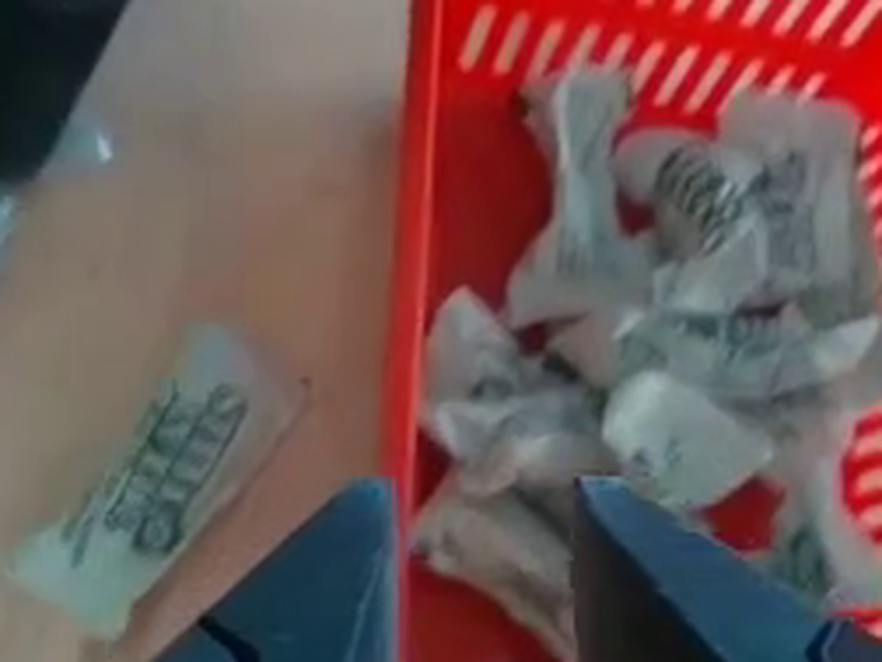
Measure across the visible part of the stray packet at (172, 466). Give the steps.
Actual span ~ 5.0 cm
Edges: (63, 604), (257, 360)
Span in pixels = sqrt((257 - 63)**2 + (604 - 360)**2) = 312 px
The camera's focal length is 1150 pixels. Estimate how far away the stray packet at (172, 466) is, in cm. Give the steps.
Depth = focal length * actual span / span in pixels = 1150 * 5.0 / 312 = 18.4 cm
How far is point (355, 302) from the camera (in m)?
0.212
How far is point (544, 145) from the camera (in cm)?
22.2
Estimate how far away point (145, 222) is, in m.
0.208
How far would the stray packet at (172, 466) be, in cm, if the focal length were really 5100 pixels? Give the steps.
Depth = focal length * actual span / span in pixels = 5100 * 5.0 / 312 = 81.7 cm
